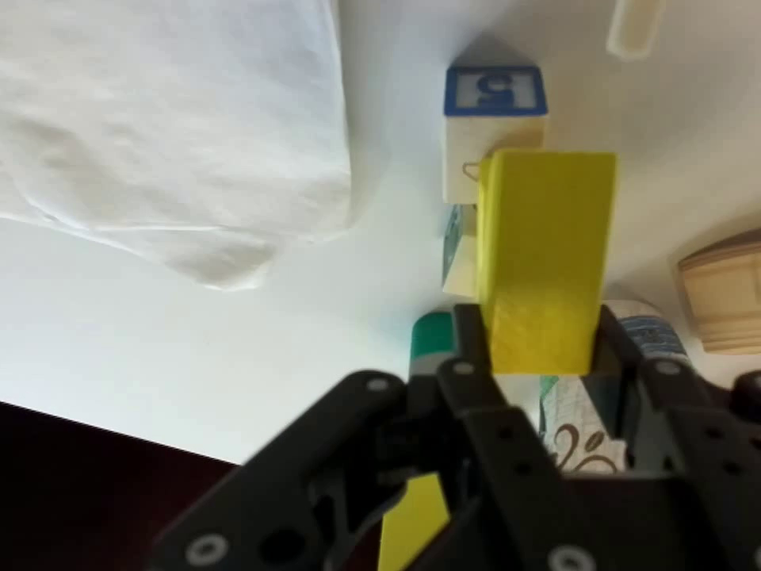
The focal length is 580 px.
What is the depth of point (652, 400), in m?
0.115
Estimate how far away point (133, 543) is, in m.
0.774
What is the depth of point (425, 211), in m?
0.221
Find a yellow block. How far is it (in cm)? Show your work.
Location: (547, 191)
Opposite edges: (540, 373), (548, 152)
Apparent size = √((548 - 540)² + (373 - 152)²) = 221 px
True size ≈ 5.8 cm
Depth = focal length · true size / apparent size = 580 · 5.8 / 221 = 15.2 cm
